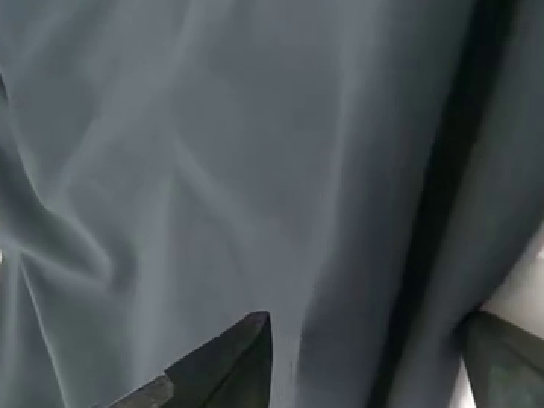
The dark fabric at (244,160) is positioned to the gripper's left.
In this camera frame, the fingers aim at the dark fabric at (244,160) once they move up.
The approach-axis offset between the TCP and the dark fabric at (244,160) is 5.0 cm.
